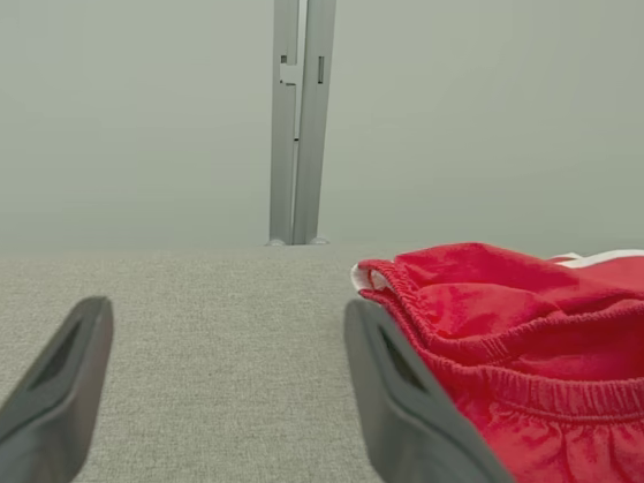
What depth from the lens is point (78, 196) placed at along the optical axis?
769mm

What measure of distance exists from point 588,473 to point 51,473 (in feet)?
0.761

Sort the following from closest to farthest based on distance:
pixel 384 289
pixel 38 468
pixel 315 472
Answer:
pixel 38 468 → pixel 315 472 → pixel 384 289

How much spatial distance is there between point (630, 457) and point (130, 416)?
0.228m

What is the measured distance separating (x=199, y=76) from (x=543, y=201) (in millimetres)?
552

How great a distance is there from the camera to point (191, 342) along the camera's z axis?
1.154 ft

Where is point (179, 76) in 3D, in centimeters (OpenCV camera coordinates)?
(-19.0, -22.1, 74.4)

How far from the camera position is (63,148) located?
0.740 meters

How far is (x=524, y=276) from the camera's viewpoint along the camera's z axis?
351mm

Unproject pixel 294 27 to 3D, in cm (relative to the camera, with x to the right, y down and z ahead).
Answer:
(-3.8, -27.8, 75.7)

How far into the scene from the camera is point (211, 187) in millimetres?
812

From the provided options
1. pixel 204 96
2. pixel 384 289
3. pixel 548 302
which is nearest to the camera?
pixel 548 302

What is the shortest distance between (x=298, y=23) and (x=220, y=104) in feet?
0.468

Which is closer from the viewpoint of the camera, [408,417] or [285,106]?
[408,417]

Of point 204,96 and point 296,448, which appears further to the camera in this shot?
point 204,96

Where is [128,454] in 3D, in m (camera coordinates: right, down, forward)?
(-0.095, 0.107, 0.261)

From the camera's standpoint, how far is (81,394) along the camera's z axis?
0.254 feet

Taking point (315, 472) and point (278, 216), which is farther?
point (278, 216)

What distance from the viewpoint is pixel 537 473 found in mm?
246

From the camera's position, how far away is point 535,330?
28.9 cm

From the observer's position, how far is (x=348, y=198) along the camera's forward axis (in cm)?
86.6

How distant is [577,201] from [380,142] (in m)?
0.334

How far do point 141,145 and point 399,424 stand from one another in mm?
748
